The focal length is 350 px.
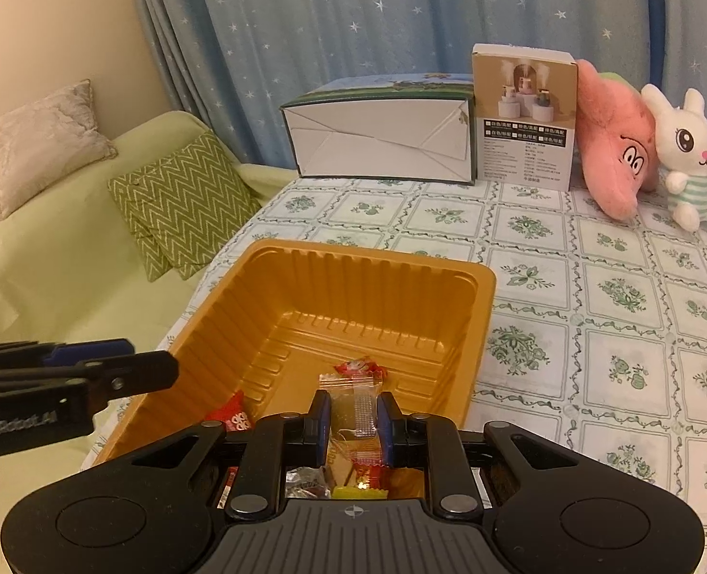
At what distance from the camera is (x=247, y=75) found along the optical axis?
39.90 inches

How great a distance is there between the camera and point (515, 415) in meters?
0.23

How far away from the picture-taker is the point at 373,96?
1.408 feet

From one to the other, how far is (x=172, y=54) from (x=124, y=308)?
3.171 ft

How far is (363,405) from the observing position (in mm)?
134

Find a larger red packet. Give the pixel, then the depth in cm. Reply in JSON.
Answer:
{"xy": [235, 415], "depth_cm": 23.9}

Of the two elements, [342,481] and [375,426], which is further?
[342,481]

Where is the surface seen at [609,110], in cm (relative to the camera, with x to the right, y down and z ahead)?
(32.5, -23.4, 33.2)

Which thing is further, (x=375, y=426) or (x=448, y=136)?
(x=448, y=136)

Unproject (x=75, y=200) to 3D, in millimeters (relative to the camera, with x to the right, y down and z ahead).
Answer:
(-878, -297, 862)

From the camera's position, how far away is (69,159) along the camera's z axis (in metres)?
0.82

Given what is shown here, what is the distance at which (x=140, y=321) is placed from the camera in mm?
916

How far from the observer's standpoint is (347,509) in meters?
0.05

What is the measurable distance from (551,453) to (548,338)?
229mm

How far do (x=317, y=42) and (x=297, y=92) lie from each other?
0.668 feet

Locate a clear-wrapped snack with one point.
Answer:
(354, 405)

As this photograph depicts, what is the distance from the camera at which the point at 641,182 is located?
35.0 cm

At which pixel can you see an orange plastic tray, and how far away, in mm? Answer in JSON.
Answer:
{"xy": [479, 290], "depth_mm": 235}

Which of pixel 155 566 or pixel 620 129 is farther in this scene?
pixel 620 129

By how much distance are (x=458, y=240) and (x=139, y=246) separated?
3.461ft

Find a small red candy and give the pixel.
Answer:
[357, 368]
